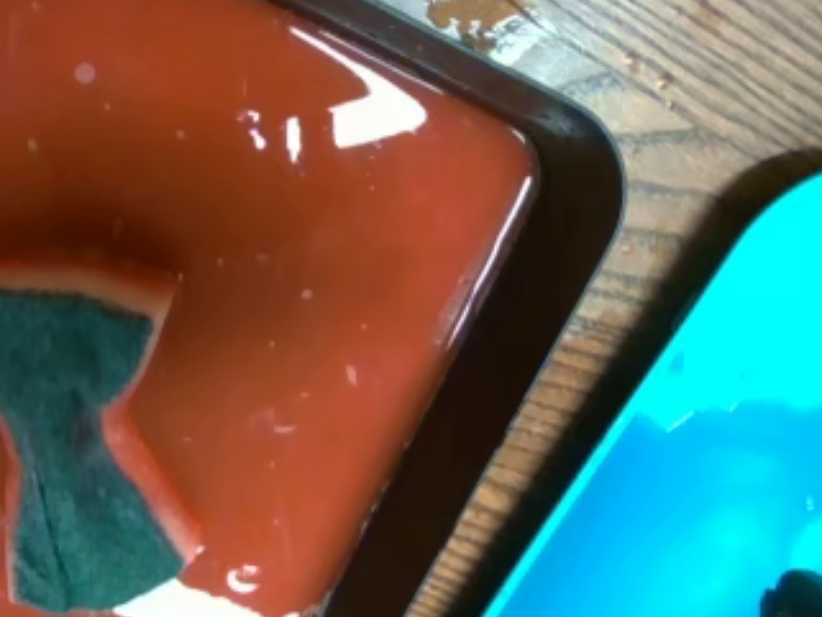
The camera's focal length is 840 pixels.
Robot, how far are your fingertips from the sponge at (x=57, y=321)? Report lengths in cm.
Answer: 12.4 cm.
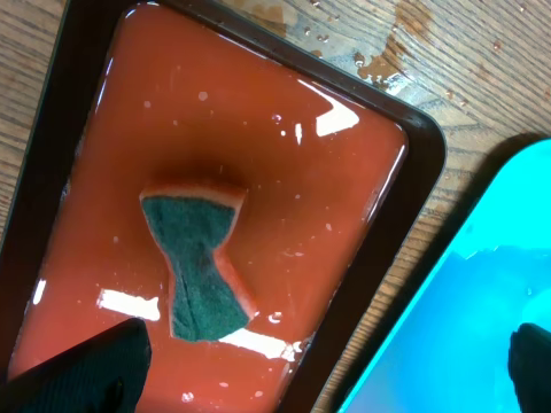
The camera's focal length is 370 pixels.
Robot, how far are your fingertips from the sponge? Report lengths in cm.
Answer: 12.5 cm.
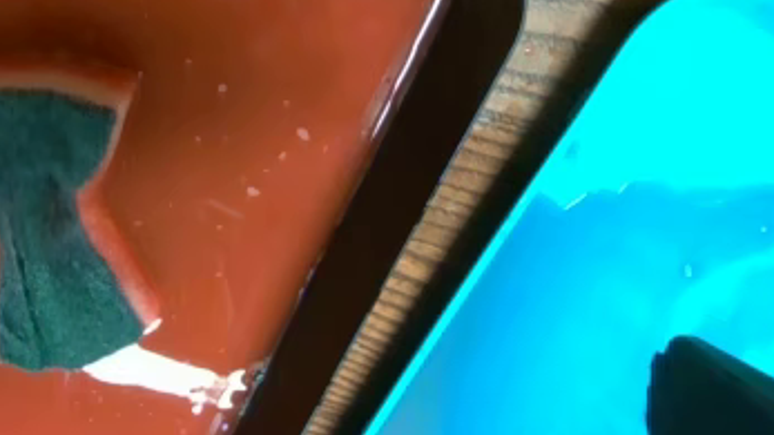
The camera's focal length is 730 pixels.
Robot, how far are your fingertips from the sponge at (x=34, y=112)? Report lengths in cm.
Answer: 12.4 cm.
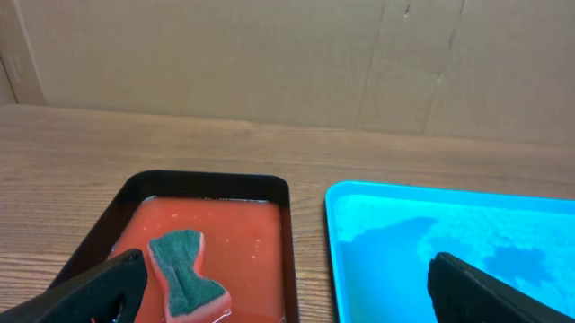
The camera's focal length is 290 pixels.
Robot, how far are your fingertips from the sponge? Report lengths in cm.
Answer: 16.5 cm.
